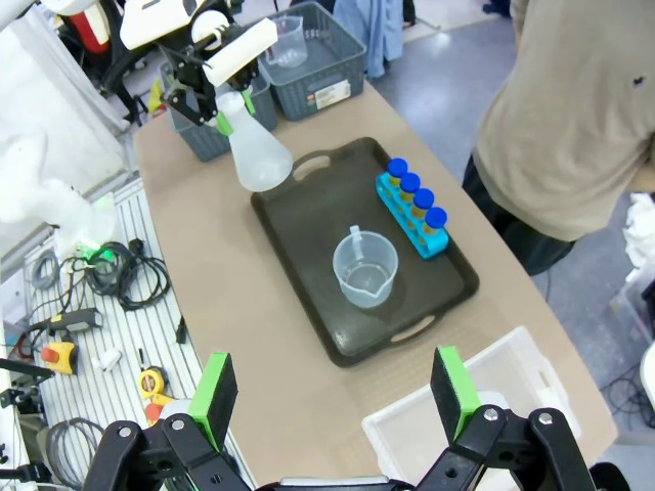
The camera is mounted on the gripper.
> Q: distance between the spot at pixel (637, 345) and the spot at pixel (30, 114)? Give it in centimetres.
310.6 centimetres
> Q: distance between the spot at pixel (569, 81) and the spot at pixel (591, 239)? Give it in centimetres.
144.3 centimetres
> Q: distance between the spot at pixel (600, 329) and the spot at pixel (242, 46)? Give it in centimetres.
177.1 centimetres
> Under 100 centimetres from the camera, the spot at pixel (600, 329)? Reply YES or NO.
NO
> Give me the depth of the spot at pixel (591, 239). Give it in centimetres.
151.8 centimetres
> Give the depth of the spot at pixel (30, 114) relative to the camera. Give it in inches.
51.1 inches
